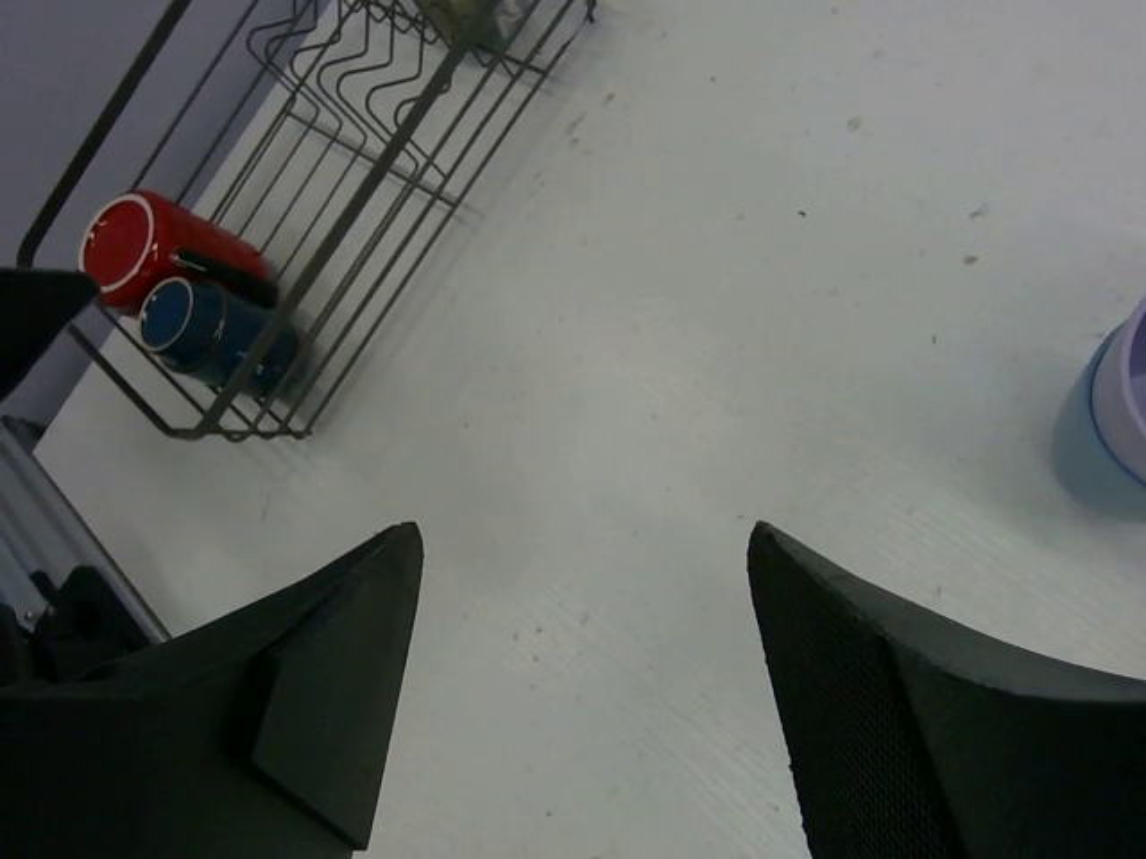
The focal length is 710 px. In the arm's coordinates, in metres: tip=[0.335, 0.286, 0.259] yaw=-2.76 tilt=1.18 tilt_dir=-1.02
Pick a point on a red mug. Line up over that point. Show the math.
Red mug: pixel (145, 240)
Going straight down, the gripper lands at: (756, 590)
Error right in the picture ≈ -0.353 m
Error up in the picture ≈ 0.219 m
Picture right, in the arm's axes = (cos(yaw), sin(yaw)) = (cos(-2.76), sin(-2.76)) = (-0.928, -0.372)
Picture up, in the arm's axes = (-sin(yaw), cos(yaw)) = (0.372, -0.928)
Move = error right · picture right + error up · picture up = -0.353 · (-0.928, -0.372) + 0.219 · (0.372, -0.928) = (0.409, -0.072) m
New position = tip + move = (0.335, 0.286) + (0.409, -0.072) = (0.744, 0.214) m
Distance to move = √(0.409² + (-0.072)²) = 0.415 m
Already lined up (within 0.02 m)? 0.415 ≥ 0.02, so no
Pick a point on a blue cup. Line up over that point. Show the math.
Blue cup: pixel (201, 330)
Going straight down, the gripper lands at: (756, 590)
Error right in the picture ≈ -0.309 m
Error up in the picture ≈ 0.156 m
Picture right, in the arm's axes = (cos(yaw), sin(yaw)) = (cos(-2.76), sin(-2.76)) = (-0.928, -0.372)
Picture up, in the arm's axes = (-sin(yaw), cos(yaw)) = (0.372, -0.928)
Move = error right · picture right + error up · picture up = -0.309 · (-0.928, -0.372) + 0.156 · (0.372, -0.928) = (0.345, -0.030) m
New position = tip + move = (0.335, 0.286) + (0.345, -0.030) = (0.680, 0.256) m
Distance to move = √(0.345² + (-0.030)²) = 0.346 m
Already lined up (within 0.02 m)? 0.346 ≥ 0.02, so no
